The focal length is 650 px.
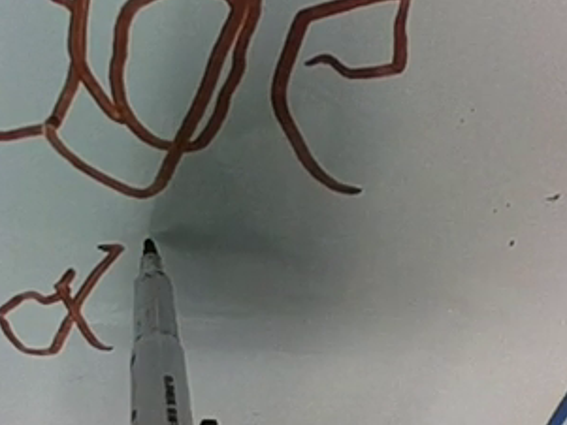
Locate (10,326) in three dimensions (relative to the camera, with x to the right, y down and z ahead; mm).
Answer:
(-74, 33, 167)

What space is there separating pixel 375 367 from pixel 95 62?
0.369 ft

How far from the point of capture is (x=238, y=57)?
0.128m

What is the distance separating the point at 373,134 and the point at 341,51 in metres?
0.020

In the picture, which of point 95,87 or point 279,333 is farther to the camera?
point 279,333

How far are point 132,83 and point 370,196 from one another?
5.9cm

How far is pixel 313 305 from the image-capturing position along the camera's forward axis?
16.6 cm

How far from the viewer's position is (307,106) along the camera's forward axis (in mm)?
135

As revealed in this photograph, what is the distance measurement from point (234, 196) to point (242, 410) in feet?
0.249

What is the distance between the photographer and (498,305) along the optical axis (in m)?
0.170

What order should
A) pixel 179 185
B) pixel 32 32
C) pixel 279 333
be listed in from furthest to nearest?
pixel 279 333 > pixel 179 185 > pixel 32 32

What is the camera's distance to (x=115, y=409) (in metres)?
0.186

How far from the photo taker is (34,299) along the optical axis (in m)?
0.161

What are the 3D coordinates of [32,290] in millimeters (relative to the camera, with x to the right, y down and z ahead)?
(-64, 21, 159)

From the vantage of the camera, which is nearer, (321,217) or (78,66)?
(78,66)

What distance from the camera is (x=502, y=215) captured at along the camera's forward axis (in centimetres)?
15.4

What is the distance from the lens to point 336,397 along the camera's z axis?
0.612 feet

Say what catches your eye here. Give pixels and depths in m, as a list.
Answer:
- marker (155,384): 0.107 m
